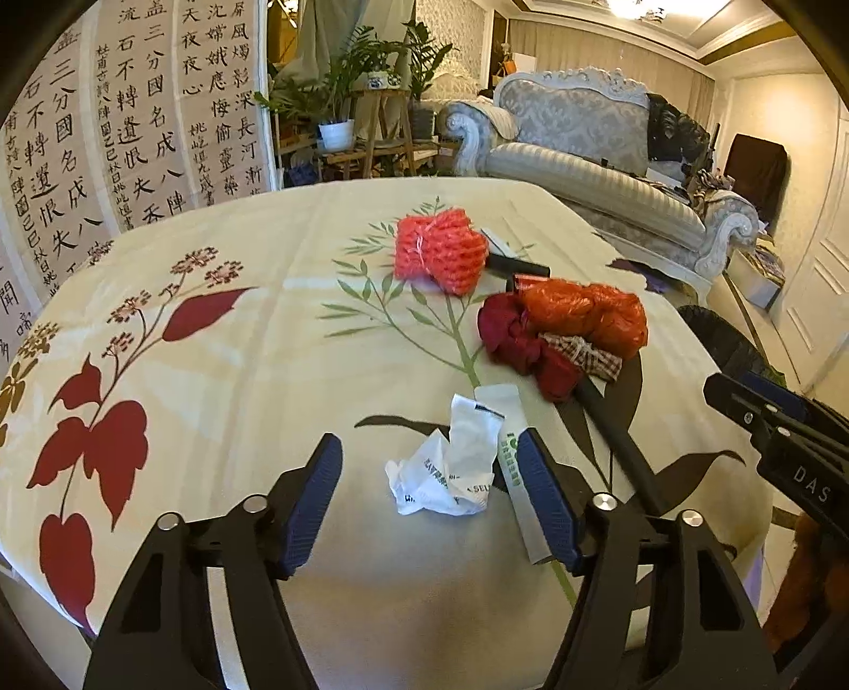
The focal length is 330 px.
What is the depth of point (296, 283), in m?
0.231
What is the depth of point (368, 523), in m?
0.120
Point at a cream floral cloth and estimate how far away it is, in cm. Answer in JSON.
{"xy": [190, 367], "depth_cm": 16.7}
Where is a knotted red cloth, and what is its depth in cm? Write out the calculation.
Position in the image: (508, 336)
Opposite edges: (483, 302), (566, 399)
Span in pixels = √((566 - 483)² + (399 - 302)²) = 128 px
Actual span ≈ 6.8 cm
Depth = focal length · actual span / span in pixels = 330 · 6.8 / 128 = 17.5 cm
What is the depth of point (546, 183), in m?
1.442
